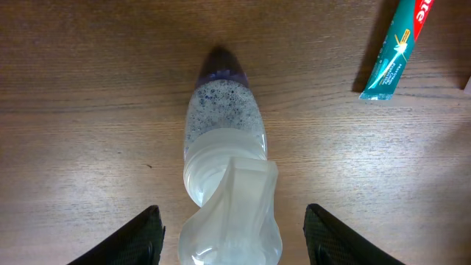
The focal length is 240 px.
Straight-line range from the fingertips to the toothpaste seen at (x=413, y=10): 0.207 m.
